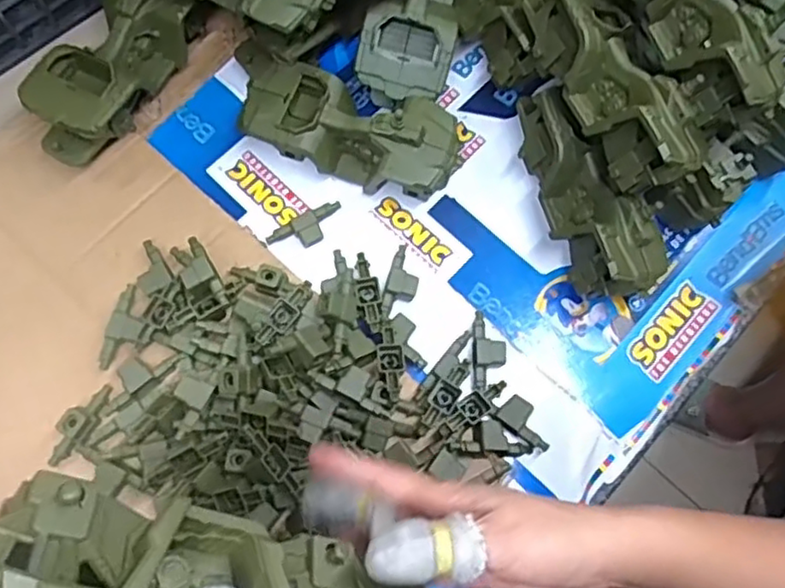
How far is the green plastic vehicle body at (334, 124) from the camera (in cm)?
56.6
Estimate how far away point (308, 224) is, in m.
0.558
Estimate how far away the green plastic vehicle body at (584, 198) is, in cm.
54.8
